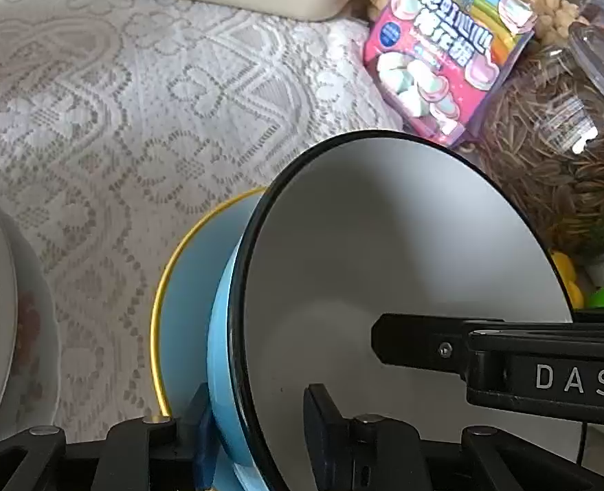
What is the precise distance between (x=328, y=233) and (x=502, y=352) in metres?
0.062

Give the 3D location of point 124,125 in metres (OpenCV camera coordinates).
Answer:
(-0.106, -0.073, 0.291)

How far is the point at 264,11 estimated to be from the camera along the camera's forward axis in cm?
41.1

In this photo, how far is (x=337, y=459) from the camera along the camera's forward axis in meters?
0.100

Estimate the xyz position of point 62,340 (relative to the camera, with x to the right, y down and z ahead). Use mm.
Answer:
(-105, 42, 207)

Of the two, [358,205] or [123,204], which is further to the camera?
[123,204]

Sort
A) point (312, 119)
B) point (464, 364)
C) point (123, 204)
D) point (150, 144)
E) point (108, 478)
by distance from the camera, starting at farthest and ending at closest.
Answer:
point (312, 119)
point (150, 144)
point (123, 204)
point (464, 364)
point (108, 478)

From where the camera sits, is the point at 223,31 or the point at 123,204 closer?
the point at 123,204

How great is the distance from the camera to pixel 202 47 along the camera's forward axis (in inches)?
14.16

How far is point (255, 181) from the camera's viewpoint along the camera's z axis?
0.302 metres

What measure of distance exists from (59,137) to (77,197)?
1.89 inches

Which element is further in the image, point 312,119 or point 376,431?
point 312,119

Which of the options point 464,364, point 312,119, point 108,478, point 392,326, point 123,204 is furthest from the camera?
point 312,119

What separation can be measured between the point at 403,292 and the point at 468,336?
0.130 feet

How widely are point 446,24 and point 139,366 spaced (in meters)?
0.327

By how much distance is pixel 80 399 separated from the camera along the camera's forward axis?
0.642 ft

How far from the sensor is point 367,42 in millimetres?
414

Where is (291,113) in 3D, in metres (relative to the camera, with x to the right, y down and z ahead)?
(-0.006, -0.091, 0.347)

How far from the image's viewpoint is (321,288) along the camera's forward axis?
0.159m

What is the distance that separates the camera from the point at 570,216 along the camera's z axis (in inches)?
12.32

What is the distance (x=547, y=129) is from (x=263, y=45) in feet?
0.729

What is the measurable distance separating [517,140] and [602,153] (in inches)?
2.40

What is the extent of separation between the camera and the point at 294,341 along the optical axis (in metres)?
0.151
